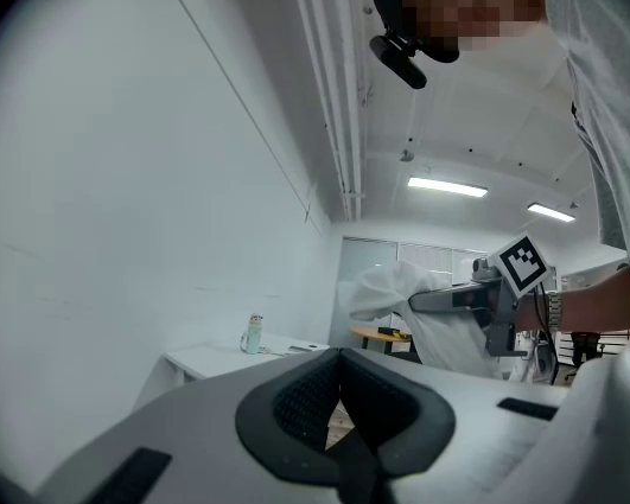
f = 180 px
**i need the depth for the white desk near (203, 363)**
The depth of the white desk near (203, 363) is 65 cm.

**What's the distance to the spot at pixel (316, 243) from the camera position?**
Looking through the camera, the spot at pixel (316, 243) is about 275 cm away.

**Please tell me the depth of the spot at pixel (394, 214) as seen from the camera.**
The depth of the spot at pixel (394, 214) is 340 cm.

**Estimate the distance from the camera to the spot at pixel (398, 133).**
The spot at pixel (398, 133) has a depth from the camera of 246 cm.

